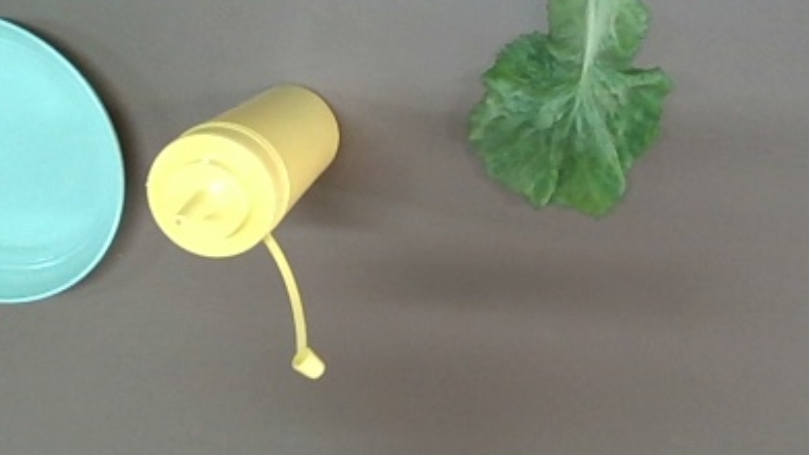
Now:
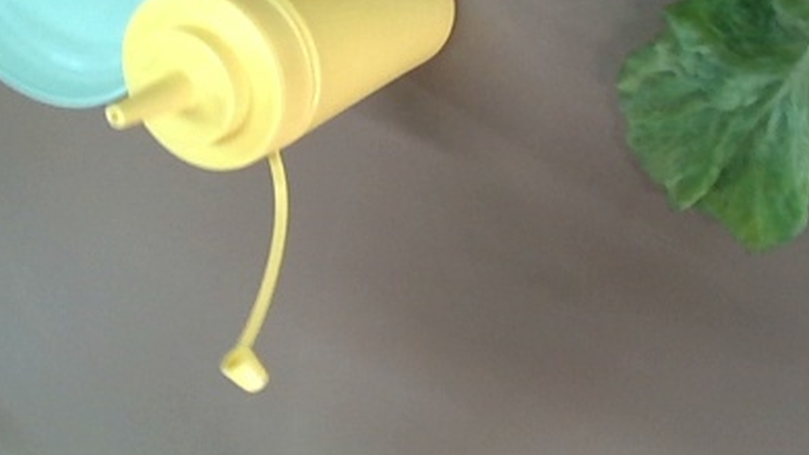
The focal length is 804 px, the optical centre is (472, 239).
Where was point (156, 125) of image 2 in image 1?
[188, 233]
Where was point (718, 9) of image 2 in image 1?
[517, 66]
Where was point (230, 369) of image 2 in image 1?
[298, 365]
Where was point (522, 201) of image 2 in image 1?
[429, 245]
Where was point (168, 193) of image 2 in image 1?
[139, 347]
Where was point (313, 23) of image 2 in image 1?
[270, 140]
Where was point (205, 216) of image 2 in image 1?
[177, 354]
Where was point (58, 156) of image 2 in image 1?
[28, 353]
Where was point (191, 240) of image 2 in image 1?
[168, 381]
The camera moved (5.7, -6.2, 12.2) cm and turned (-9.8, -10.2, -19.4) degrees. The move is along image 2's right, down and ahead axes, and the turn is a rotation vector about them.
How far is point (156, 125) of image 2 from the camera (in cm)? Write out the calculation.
Same point in image 1: (188, 233)
Lens distortion: small
With the camera's turn undone = (188, 233) rotated by (9.8, 10.2, 19.4) degrees = (374, 30)
Parallax in x = 374 - 156 = 218 px
Pixels from centre = 374 - 472 = -98 px
Depth = (focal length * move right - pixels from centre * move ahead) / parallax = (804 * 5.7 - (-98) * 12.2) / 218 = (4582.8 - (-1195.6)) / 218 = 5778.4 / 218 = 26.5 cm
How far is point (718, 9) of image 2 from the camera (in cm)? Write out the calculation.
Same point in image 1: (517, 66)
Lens distortion: small
With the camera's turn undone = (517, 66) rotated by (9.8, 10.2, 19.4) degrees = (752, -38)
Parallax in y = -38 - 9 = -47 px
Pixels from centre = -38 - 239 = -277 px
Depth = (focal length * move down - pixels from centre * move ahead) / parallax = (804 * (-6.2) - (-277) * 12.2) / (-47) = (-4984.8 - (-3379.4)) / (-47) = -1605.4 / (-47) = 34.2 cm
